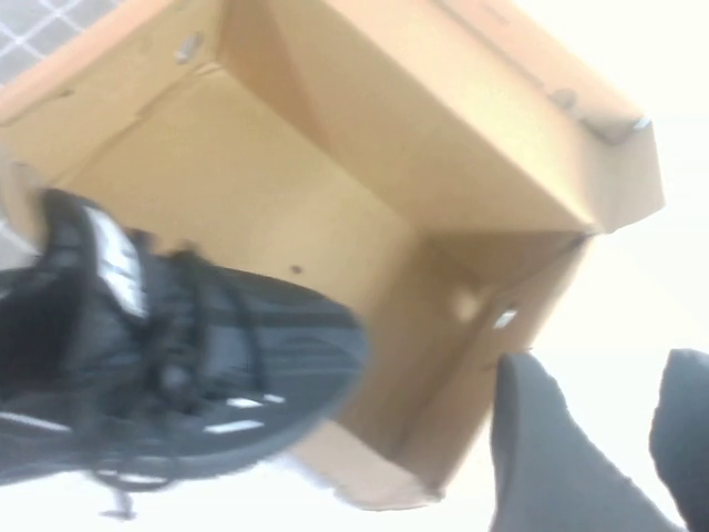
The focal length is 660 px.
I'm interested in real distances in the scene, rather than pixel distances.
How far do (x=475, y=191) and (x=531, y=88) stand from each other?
0.549ft

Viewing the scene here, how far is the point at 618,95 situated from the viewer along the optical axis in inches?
22.54

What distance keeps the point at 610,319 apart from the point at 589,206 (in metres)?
0.170

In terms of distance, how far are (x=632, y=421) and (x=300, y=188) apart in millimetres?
329

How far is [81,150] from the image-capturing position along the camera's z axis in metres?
0.462

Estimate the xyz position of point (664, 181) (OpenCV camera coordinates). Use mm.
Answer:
(212, -62, 447)

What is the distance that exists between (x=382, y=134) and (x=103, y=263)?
0.997ft

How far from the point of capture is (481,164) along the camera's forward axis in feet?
1.452

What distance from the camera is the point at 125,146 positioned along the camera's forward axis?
1.609ft

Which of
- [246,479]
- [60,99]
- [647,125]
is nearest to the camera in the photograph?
[60,99]

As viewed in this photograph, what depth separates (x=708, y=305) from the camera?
61.9 centimetres

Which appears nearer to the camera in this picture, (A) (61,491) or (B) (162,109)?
(A) (61,491)

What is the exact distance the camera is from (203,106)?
0.522 metres

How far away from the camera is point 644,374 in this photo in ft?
1.868

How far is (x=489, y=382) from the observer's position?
40.1 centimetres

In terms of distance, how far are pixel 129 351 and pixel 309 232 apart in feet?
1.011

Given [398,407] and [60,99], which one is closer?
[60,99]

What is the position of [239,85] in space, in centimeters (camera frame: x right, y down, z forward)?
(-8.5, -15.1, 53.7)

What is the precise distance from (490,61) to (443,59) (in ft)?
0.291

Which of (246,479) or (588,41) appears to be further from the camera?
(588,41)

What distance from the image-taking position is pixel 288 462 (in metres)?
0.448

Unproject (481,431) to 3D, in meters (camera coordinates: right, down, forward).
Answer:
(0.073, 0.084, 0.357)

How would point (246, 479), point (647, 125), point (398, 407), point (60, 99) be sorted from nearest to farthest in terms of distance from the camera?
point (60, 99) → point (246, 479) → point (398, 407) → point (647, 125)
